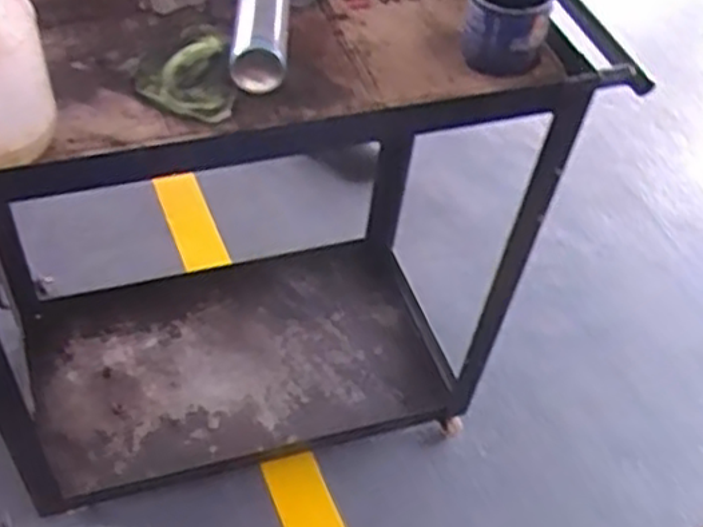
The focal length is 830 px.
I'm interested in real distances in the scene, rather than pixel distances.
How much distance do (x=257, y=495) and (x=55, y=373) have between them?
1.563ft

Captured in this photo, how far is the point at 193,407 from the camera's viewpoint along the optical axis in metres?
1.546

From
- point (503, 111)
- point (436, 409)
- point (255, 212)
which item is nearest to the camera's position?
point (503, 111)

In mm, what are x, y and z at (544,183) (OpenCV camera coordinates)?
(251, -103, 1127)

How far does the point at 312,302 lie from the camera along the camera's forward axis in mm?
1741

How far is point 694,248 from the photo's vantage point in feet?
6.745

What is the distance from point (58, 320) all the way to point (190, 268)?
0.294m

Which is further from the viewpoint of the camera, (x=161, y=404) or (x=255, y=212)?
(x=255, y=212)

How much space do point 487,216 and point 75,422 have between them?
1.043 metres

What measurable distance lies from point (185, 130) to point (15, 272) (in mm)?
881

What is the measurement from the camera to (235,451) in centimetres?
149.9

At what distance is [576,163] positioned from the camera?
217.6 centimetres

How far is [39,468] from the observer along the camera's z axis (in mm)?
1390

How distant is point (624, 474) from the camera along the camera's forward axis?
159.4cm

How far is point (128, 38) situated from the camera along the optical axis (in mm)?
1080

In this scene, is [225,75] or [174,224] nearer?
[225,75]

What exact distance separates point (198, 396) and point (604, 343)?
88.6cm

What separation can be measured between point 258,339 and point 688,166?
1.243 metres

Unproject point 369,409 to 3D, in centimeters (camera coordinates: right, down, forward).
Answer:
(3.2, 27.2, 154.1)

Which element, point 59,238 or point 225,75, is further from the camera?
point 59,238

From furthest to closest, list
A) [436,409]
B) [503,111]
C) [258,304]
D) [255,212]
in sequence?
[255,212]
[258,304]
[436,409]
[503,111]

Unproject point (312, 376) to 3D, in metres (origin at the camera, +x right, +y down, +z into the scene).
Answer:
(-0.078, 0.219, 1.603)

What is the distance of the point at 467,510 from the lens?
159.2 centimetres
